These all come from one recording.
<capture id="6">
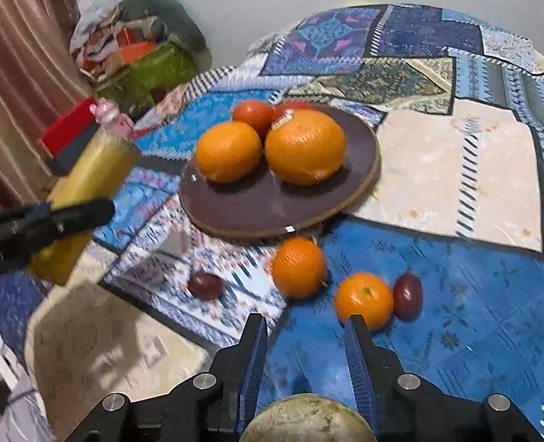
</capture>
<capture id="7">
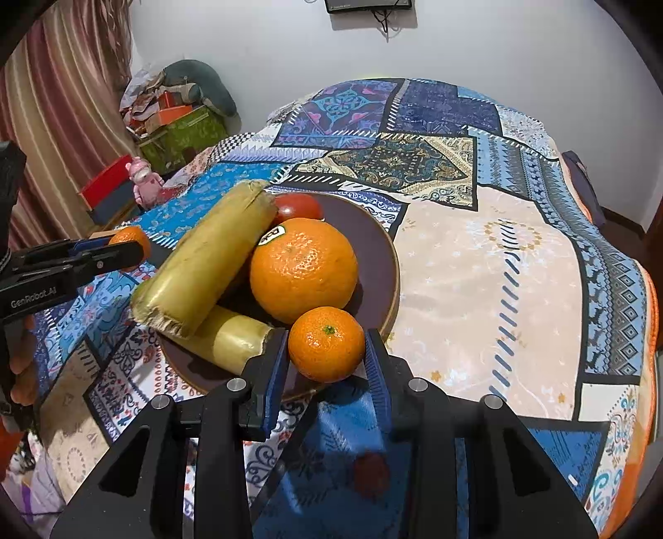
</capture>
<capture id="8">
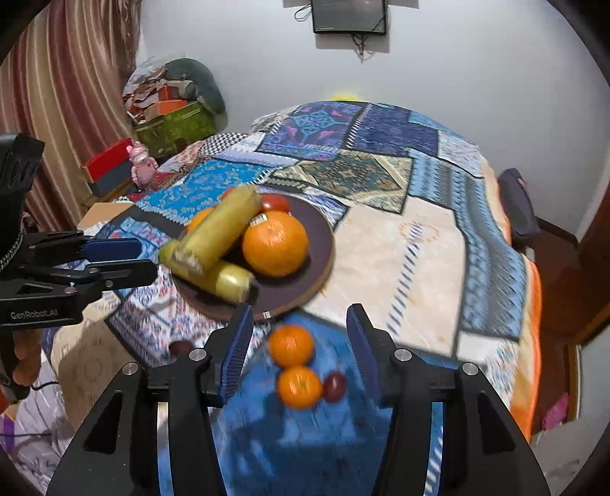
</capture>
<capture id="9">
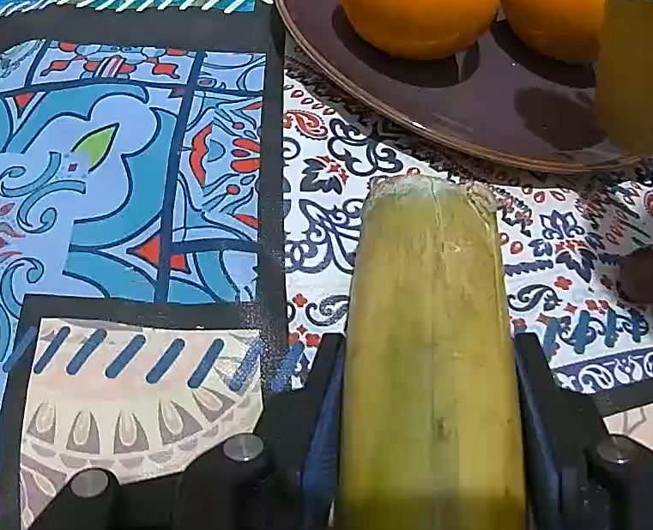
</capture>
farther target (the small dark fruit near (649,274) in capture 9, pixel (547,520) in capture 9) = the small dark fruit near (649,274) in capture 9
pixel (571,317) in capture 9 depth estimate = 14.1 centimetres
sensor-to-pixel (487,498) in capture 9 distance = 7.5 centimetres
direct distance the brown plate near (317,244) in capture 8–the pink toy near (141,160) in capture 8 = 99.0 centimetres
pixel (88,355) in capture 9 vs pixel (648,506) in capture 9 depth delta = 6.5 centimetres
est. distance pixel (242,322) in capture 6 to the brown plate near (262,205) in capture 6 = 11.0 centimetres
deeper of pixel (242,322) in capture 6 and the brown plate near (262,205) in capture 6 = the brown plate near (262,205) in capture 6
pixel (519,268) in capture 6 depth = 15.6 centimetres
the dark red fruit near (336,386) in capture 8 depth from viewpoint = 16.1 centimetres
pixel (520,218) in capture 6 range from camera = 17.4 centimetres
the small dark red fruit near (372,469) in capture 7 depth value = 10.7 centimetres
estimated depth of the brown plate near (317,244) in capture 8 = 26.8 centimetres
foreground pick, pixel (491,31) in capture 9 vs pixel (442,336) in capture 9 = pixel (442,336) in capture 9
